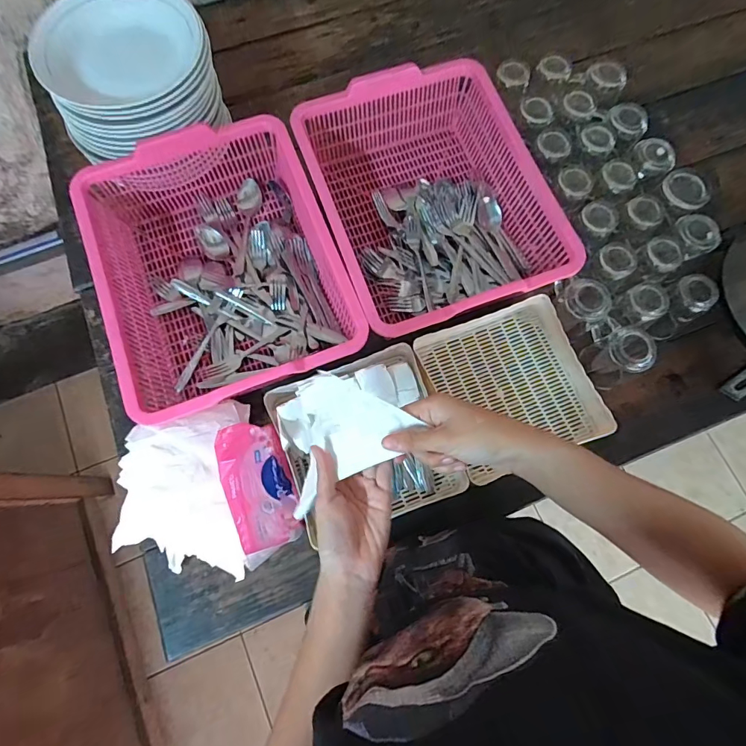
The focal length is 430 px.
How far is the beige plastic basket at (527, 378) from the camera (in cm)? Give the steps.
Edges: (509, 306), (578, 444)
Physical size ≈ 21.9 cm
Size in pixels = √((578 - 509)² + (444 - 306)²) = 154 px
Depth = focal length · physical size / size in pixels = 430 · 21.9 / 154 = 61.1 cm
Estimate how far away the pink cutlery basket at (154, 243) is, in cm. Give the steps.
Edges: (161, 135), (254, 390)
Physical size ≈ 38.9 cm
Size in pixels = √((254 - 161)² + (390 - 135)²) = 271 px
Depth = focal length · physical size / size in pixels = 430 · 38.9 / 271 = 61.7 cm
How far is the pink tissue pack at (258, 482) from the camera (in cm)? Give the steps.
Edges: (237, 423), (278, 548)
Physical size ≈ 16.3 cm
Size in pixels = √((278 - 237)² + (548 - 423)²) = 132 px
Depth = focal length · physical size / size in pixels = 430 · 16.3 / 132 = 53.1 cm
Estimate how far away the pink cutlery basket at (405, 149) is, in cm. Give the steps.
Edges: (389, 68), (485, 306)
Physical size ≈ 38.2 cm
Size in pixels = √((485 - 389)² + (306 - 68)²) = 257 px
Depth = focal length · physical size / size in pixels = 430 · 38.2 / 257 = 63.9 cm
